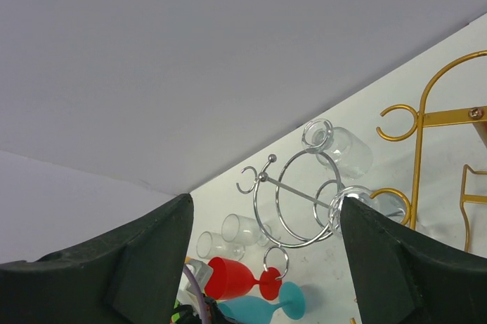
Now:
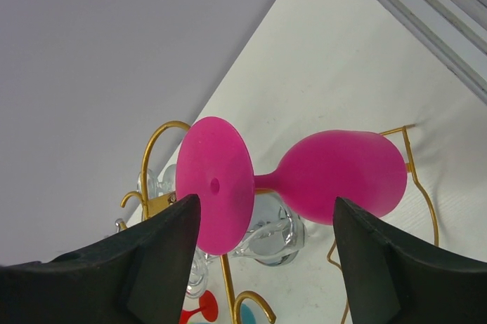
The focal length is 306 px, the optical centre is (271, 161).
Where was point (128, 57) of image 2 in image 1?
[319, 28]
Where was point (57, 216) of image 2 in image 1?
[167, 146]
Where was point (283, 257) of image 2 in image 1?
hidden
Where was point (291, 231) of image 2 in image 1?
hidden
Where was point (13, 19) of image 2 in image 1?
out of view
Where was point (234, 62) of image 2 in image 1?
[391, 70]
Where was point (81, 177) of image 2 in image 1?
[209, 119]
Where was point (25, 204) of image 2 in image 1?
[155, 123]
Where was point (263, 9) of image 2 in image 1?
[446, 32]
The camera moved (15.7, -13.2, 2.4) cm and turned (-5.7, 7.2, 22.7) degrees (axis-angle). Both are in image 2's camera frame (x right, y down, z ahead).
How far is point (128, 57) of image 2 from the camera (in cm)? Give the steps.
Same point in image 1: (319, 28)
Lens distortion: small
Corrected for the turn = (319, 28) rotated by (5.7, -7.2, -22.7) degrees = (219, -10)
Shift in x = 219 - 128 = 91 px
Pixels from centre = 219 - 271 = -52 px
Depth = (focal length × move right - pixels from centre × move ahead) / shift = (306 × 15.7 - (-52) × 2.4) / 91 = (4804.2 - (-124.8)) / 91 = 4929 / 91 = 54.2 cm
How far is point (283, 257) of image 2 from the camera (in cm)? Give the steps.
Same point in image 1: hidden, so can't triangulate
Estimated depth ≈ 56.2 cm
